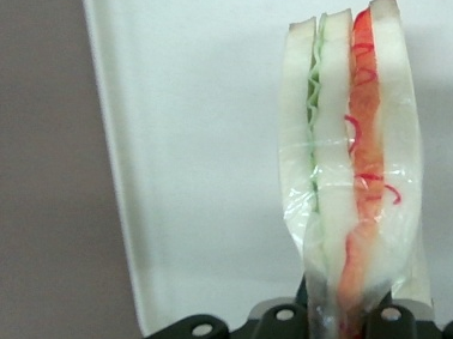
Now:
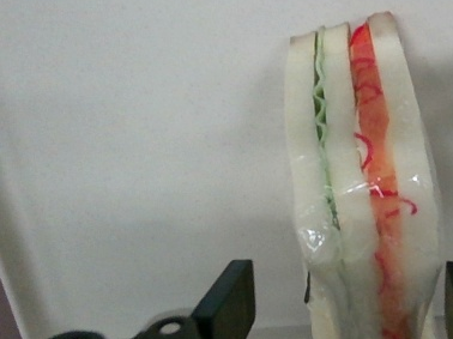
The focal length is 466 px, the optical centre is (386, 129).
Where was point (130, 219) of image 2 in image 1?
[236, 231]
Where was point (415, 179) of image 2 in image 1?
moved
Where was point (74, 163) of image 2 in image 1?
[200, 185]
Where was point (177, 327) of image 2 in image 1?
on the gripper
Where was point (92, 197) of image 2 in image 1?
[210, 212]
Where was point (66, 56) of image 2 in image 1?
[207, 104]
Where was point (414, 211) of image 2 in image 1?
moved
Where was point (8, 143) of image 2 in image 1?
[151, 166]
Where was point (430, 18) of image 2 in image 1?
out of view
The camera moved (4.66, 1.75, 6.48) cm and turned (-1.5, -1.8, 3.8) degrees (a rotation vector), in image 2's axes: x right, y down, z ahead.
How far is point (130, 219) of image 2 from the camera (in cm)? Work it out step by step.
In image 1: (236, 231)
Lens distortion: small
Without the rotation = (236, 231) rotated by (1.5, 1.8, -3.8) degrees = (259, 226)
Shift in x = 259 - 130 = 129 px
Pixels from centre = 259 - 386 = -127 px
Depth = (focal length · move right - pixels from centre · move ahead) / shift = (466 · 4.66 - (-127) · 6.48) / 129 = (2171.56 - (-822.96)) / 129 = 2994.52 / 129 = 23.2 cm
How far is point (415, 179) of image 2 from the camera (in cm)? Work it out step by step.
In image 1: it moved, so can't triangulate
Depth by eye ≈ 15.0 cm
